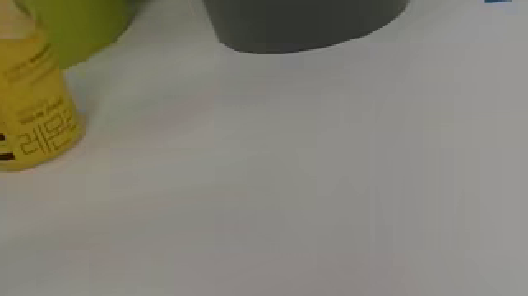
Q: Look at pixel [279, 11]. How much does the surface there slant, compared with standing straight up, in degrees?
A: 2°
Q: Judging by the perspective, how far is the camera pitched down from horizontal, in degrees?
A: 31°
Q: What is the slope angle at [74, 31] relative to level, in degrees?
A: 88°
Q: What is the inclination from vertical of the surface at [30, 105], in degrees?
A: 1°
